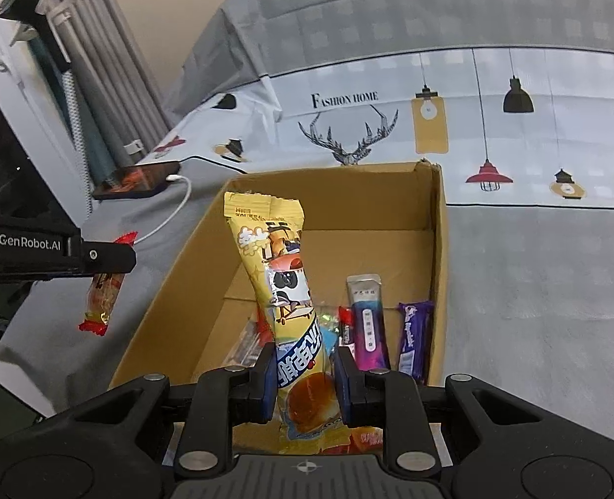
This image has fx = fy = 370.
- depth at pixel <210, 181> (centimetres): 49.8
- pixel <46, 389> z-depth (centimetres): 30.5
- depth reading for pixel <488, 378> (centimetres): 32.8
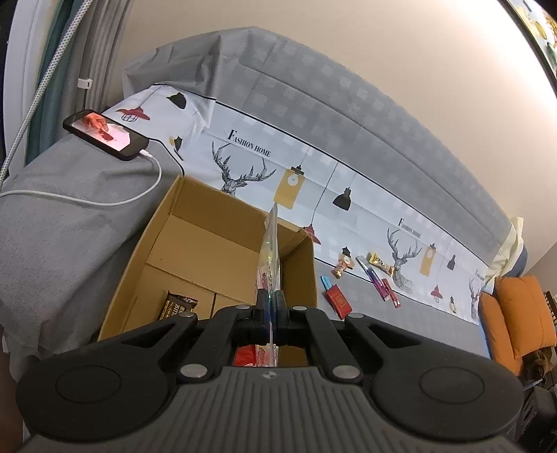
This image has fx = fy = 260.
- depth at pixel <136, 104> (centimetres): 45.8
- pixel <216, 206> z-depth (centimetres): 47.8
- depth reading for pixel <452, 330> (centimetres): 76.8
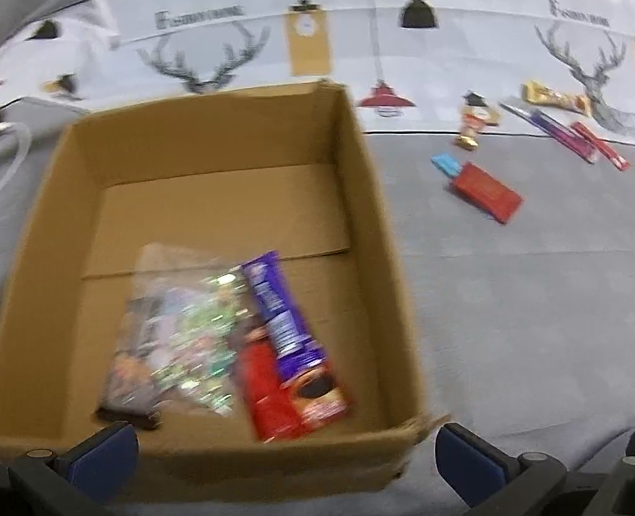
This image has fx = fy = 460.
- depth at pixel <136, 400> (centimetres): 31.2
- pixel <342, 398> z-depth (centimetres): 32.9
- depth reading for pixel <21, 261> (centimetres): 30.3
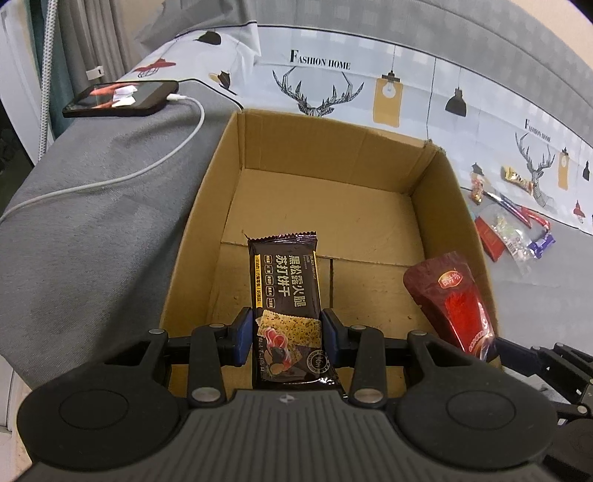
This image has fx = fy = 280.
- depth at pixel <432, 244> (centimetres): 32.5
- pixel <204, 97> z-depth (centimetres): 28.8
- depth reading for pixel <268, 303> (centimetres): 14.8
